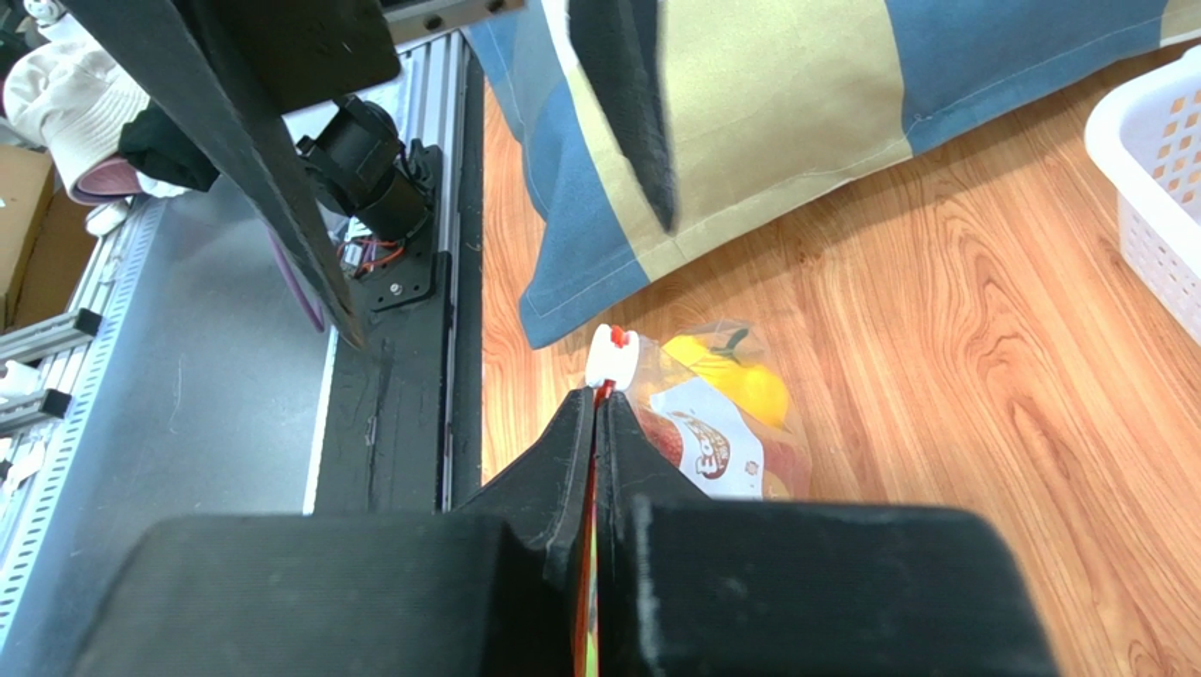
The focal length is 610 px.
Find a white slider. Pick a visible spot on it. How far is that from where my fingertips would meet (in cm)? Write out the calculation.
Where the fingertips would meet: at (590, 406), depth ≈ 14.9 cm
White slider: at (611, 353), depth ≈ 14.5 cm
Ahead = object depth - fingertip depth = 14.5 - 14.9 = -0.4 cm
Right of the fingertips ≈ 0.5 cm
Down from the fingertips ≈ -1.3 cm
Total distance = sqrt(ahead^2 + right^2 + down^2) = sqrt((-0.4)^2 + 0.5^2 + (-1.3)^2) = 1.4 cm
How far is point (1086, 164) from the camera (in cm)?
40.4
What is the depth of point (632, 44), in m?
0.15
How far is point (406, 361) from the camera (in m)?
0.54
